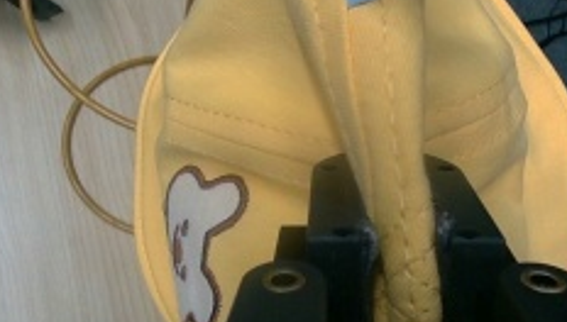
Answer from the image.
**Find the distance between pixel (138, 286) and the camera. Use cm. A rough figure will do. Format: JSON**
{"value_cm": 39}

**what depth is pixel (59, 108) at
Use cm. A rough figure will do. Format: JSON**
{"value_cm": 43}

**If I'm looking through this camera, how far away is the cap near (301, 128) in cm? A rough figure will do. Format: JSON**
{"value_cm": 12}

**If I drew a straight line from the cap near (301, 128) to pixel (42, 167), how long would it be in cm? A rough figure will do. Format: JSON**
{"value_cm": 34}

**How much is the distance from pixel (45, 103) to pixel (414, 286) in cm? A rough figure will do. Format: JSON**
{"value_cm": 41}

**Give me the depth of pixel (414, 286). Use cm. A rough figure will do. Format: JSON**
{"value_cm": 8}

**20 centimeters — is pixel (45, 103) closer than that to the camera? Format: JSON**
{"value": false}

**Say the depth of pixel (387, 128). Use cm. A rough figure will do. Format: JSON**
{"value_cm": 8}

